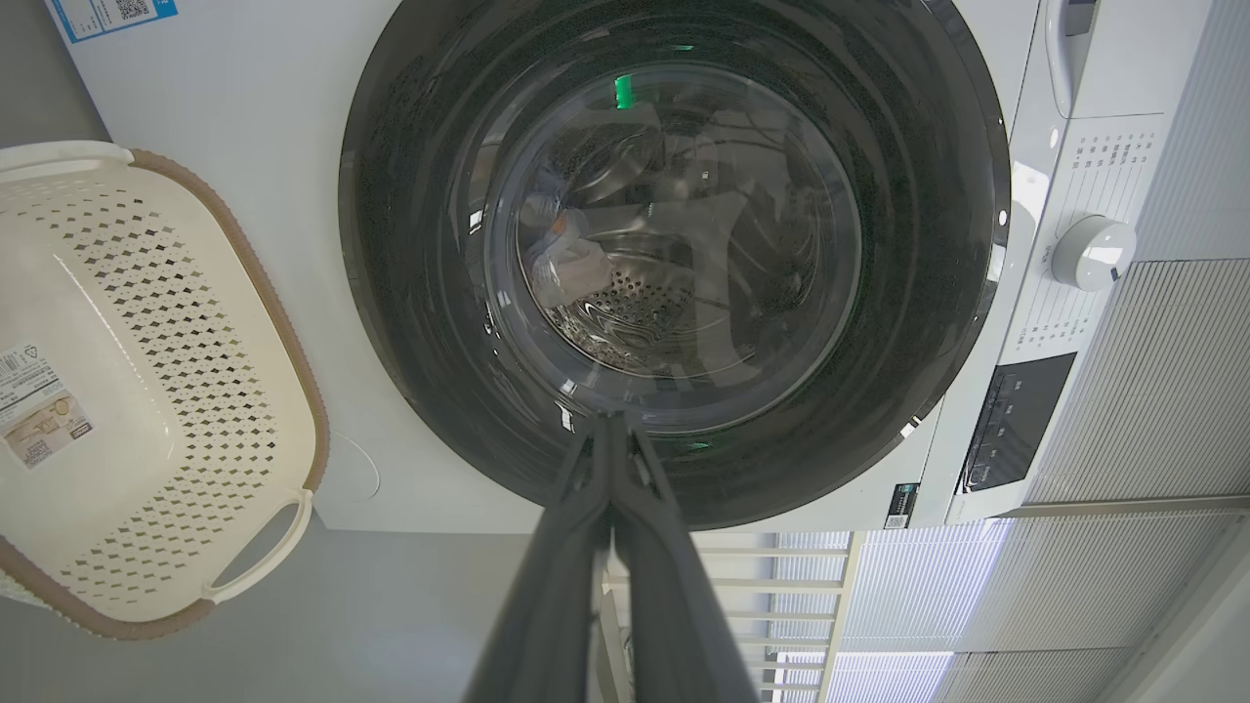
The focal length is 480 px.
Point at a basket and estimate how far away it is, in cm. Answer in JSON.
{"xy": [162, 413], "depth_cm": 39.0}
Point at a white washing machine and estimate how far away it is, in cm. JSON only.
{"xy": [684, 213], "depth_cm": 36.0}
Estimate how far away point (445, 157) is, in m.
0.295
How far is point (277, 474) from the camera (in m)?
0.391
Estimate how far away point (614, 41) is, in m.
0.271
